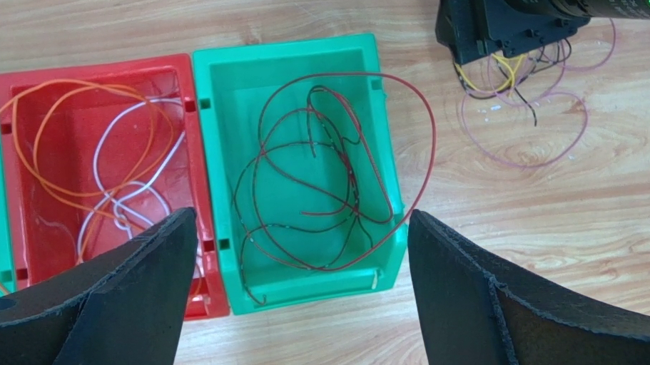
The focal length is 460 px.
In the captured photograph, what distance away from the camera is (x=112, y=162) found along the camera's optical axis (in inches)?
13.79

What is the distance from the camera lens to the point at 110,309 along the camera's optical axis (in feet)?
0.271

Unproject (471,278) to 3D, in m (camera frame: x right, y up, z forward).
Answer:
(0.029, -0.019, 0.096)

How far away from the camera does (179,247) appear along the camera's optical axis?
0.411ft

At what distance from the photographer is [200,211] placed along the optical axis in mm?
285

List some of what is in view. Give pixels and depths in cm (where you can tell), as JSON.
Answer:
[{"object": "red bin", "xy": [93, 73], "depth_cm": 27.8}, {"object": "dark red cable", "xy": [434, 135]}]

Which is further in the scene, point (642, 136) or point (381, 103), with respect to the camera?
point (642, 136)

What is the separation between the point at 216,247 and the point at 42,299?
211 millimetres

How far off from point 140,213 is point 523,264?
1.030 ft

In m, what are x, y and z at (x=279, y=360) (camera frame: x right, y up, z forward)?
(-0.036, -0.139, 0.367)

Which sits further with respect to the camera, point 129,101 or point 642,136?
point 642,136

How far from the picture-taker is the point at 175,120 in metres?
0.357

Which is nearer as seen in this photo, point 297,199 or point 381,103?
point 381,103

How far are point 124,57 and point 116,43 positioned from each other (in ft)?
0.042

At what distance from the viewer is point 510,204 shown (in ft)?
1.301

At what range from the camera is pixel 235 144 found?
364mm

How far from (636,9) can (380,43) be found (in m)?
0.215

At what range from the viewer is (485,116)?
39.6 centimetres
